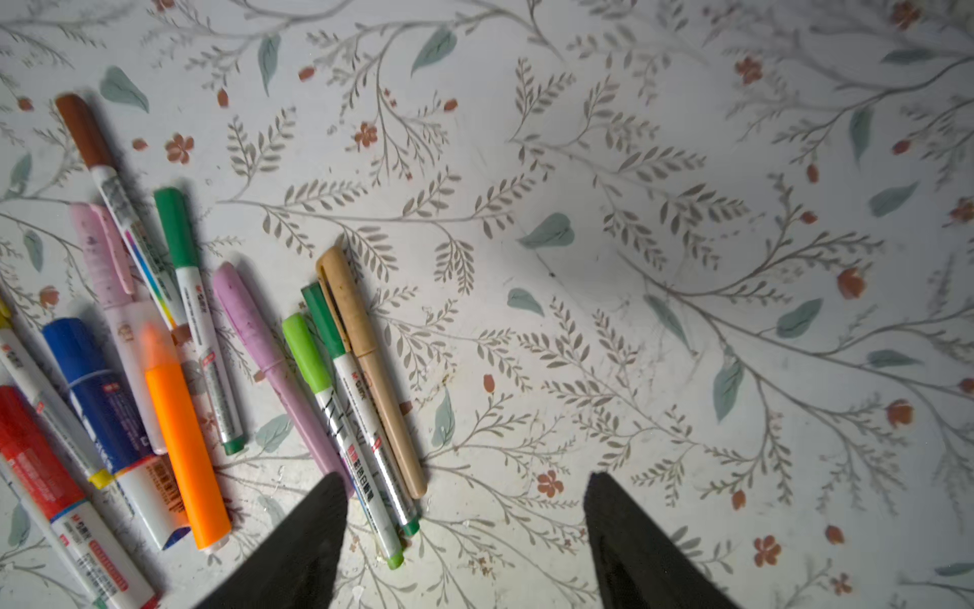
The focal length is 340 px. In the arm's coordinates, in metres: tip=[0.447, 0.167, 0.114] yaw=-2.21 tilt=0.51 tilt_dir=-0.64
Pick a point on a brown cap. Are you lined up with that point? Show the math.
Brown cap: pixel (79, 119)
Spot straight below the gripper: (466, 398)
Error right in the picture: about -0.211 m
Error up in the picture: about 0.146 m
Picture right, in the arm's axes = (cos(yaw), sin(yaw)) = (cos(-2.21), sin(-2.21)) = (-0.597, -0.803)
Picture up, in the arm's axes = (-sin(yaw), cos(yaw)) = (0.803, -0.597)
Move = error right * picture right + error up * picture up = -0.211 * (-0.597, -0.803) + 0.146 * (0.803, -0.597) = (0.243, 0.082) m
New position = tip + move = (0.447, 0.167) + (0.243, 0.082) = (0.690, 0.249) m
Distance to move = sqrt(0.243^2 + 0.082^2) = 0.256 m
Lined up (within 0.02 m)? 0.256 >= 0.02, so no
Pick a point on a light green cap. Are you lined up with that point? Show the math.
Light green cap: pixel (299, 339)
Spot straight below the gripper: (466, 398)
Error right in the picture: about -0.090 m
Error up in the picture: about 0.033 m
Picture right, in the arm's axes = (cos(yaw), sin(yaw)) = (cos(-2.21), sin(-2.21)) = (-0.597, -0.803)
Picture up, in the arm's axes = (-sin(yaw), cos(yaw)) = (0.803, -0.597)
Move = error right * picture right + error up * picture up = -0.090 * (-0.597, -0.803) + 0.033 * (0.803, -0.597) = (0.080, 0.053) m
New position = tip + move = (0.447, 0.167) + (0.080, 0.053) = (0.527, 0.220) m
Distance to move = sqrt(0.080^2 + 0.053^2) = 0.096 m
Lined up (within 0.02 m)? 0.096 >= 0.02, so no
